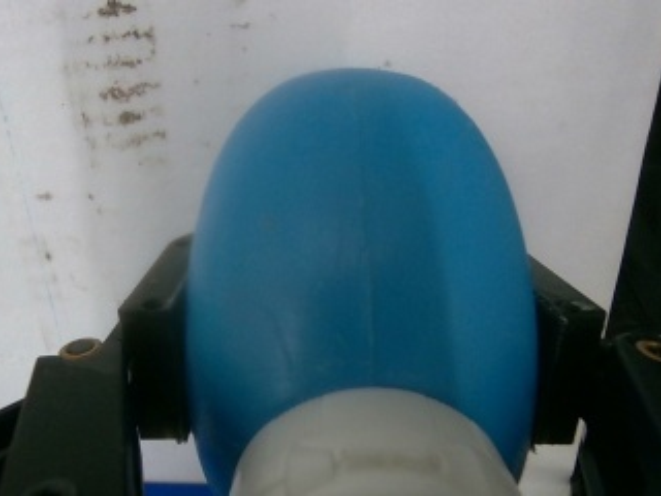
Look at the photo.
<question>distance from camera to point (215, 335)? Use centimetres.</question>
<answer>That's 7.1 cm.</answer>
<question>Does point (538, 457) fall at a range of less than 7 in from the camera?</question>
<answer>No.</answer>
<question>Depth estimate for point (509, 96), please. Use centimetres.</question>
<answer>20.7 cm from the camera.</answer>
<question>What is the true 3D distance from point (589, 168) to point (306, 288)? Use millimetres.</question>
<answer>Around 200 mm.</answer>
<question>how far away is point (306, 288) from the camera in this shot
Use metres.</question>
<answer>I'd say 0.070 m.</answer>
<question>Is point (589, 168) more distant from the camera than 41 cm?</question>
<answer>No.</answer>
